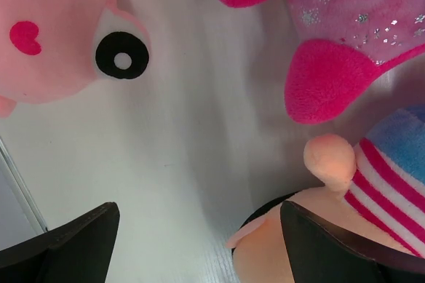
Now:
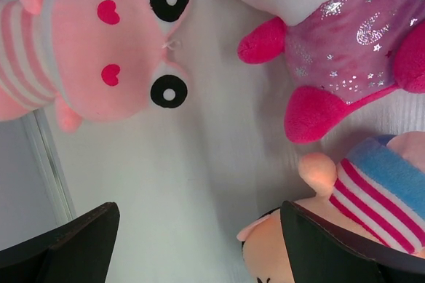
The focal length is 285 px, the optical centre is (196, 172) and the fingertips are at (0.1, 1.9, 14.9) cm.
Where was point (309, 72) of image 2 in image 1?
[323, 16]
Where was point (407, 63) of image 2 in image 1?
out of view
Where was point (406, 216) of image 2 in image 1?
out of view
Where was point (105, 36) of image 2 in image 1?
out of view
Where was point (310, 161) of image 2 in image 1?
[320, 147]
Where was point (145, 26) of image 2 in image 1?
out of view
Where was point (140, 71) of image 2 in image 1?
[75, 28]
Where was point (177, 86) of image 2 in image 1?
[132, 49]
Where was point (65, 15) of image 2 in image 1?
out of view
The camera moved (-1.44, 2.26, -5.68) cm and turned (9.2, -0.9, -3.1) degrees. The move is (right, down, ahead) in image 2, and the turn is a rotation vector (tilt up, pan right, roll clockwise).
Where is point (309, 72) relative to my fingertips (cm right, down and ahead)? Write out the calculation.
Match in image 1: (323, 16)
Lens distortion: small
With the camera's turn undone = (323, 16) rotated by (-9.2, 0.9, 3.1) degrees = (326, 77)
Parallax in x = 326 - 309 = 17 px
Pixels from centre = 326 - 196 = 130 px
Depth = (focal length · move right - pixels from centre · move ahead) / parallax = (285 · (-1.44) - 130 · (-5.68)) / 17 = (-410.4 - (-738.4)) / 17 = 328 / 17 = 19.3 cm
Right of the camera = (x - centre x) · depth / focal length = (309 - 196) · 19.3 / 285 = 7.7 cm
Down from the camera = (y - centre y) · depth / focal length = (72 - 172) · 19.3 / 285 = -6.8 cm
Offset = (right, down, depth) - fingertips = (7.7, -6.8, 19.3) - (0.1, 1.9, 14.9) = (7.6, -8.7, 4.4) cm
Is that point where the fingertips would close? no
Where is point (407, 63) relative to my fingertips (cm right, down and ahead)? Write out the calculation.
Match in image 1: out of view, so can't triangulate
Depth by eye ≈ 15.8 cm
Right of the camera ≈ 11.9 cm
Down from the camera ≈ -6.1 cm
Offset = (right, down, depth) - fingertips = (11.9, -6.1, 15.8) - (0.1, 1.9, 14.9) = (11.8, -8.0, 0.9) cm
Is that point where the fingertips would close? no
